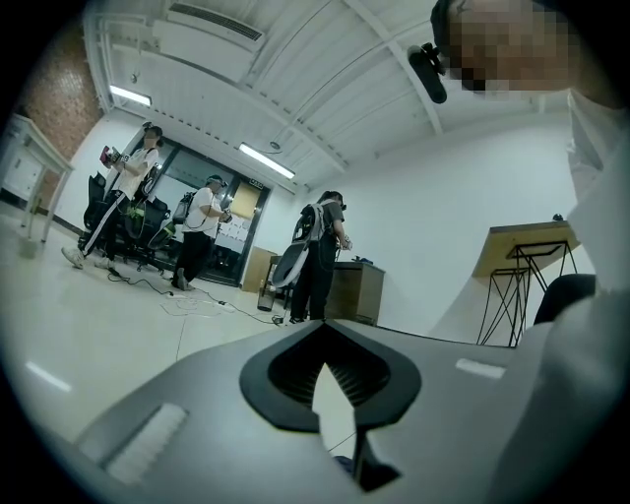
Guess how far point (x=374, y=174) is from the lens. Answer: about 2.197 meters
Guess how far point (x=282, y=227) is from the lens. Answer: about 3.441 meters
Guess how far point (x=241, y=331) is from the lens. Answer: about 0.885 meters
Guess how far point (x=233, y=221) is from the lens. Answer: about 3.010 meters
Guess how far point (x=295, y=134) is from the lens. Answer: about 2.281 meters
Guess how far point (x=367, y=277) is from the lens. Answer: about 1.387 meters
